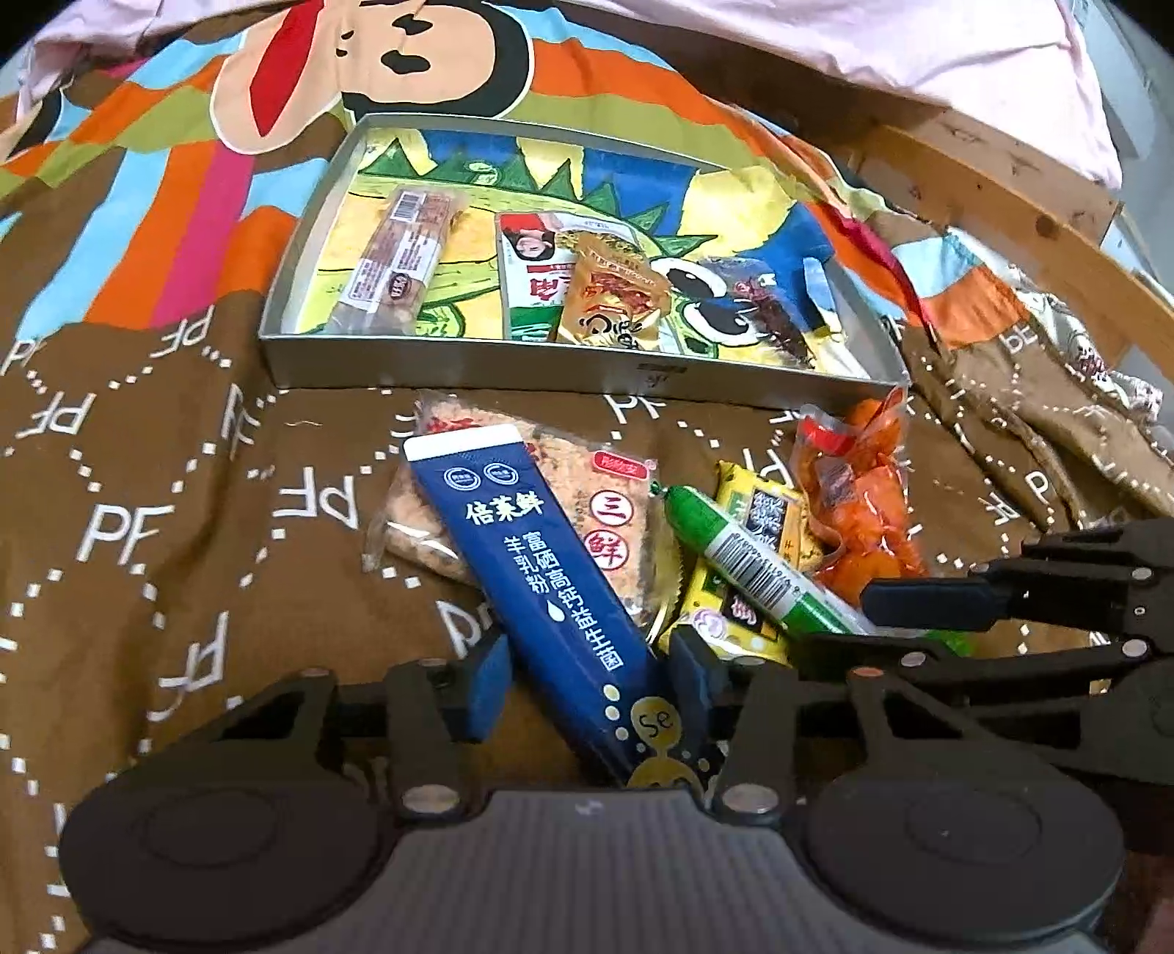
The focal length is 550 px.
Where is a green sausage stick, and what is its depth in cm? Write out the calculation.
Pixel: (754, 566)
Edges: (744, 598), (777, 554)
Size in the image = √((777 - 744)² + (598 - 554)²) = 55 px
Physical size ≈ 1.9 cm
Distance from the camera = focal length × physical size / size in the image = 550 × 1.9 / 55 = 19.0 cm
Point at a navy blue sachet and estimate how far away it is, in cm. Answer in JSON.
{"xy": [536, 581], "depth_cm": 15.6}
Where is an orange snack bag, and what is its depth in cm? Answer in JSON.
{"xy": [857, 508], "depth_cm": 20.2}
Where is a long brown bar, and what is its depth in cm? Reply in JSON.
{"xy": [401, 255], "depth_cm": 23.8}
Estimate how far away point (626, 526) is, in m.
0.197
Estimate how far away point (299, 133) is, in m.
0.269
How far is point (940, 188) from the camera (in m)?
0.464
